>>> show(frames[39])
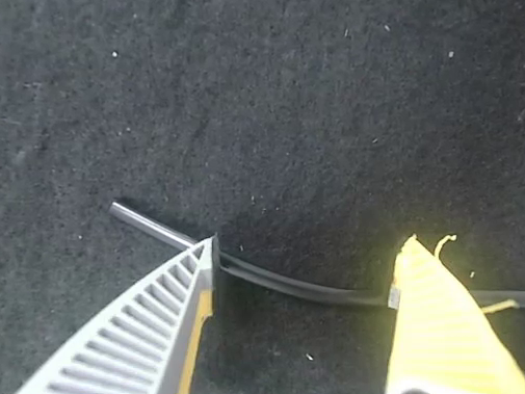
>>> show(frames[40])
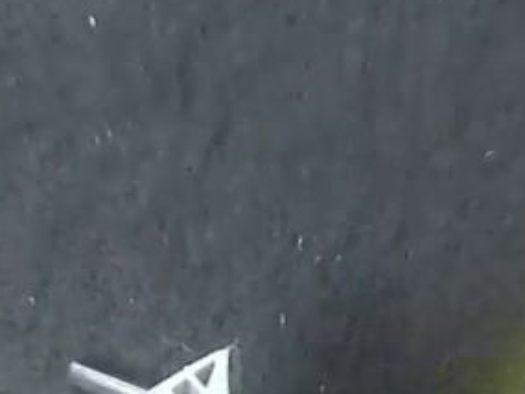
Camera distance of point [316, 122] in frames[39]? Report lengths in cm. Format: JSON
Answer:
{"answer_cm": 13}
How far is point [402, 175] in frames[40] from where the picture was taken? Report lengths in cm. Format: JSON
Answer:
{"answer_cm": 15}
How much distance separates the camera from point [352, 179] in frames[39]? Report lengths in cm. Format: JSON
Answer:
{"answer_cm": 13}
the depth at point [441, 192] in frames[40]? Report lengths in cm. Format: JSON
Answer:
{"answer_cm": 15}
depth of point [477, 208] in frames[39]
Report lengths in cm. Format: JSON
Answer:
{"answer_cm": 13}
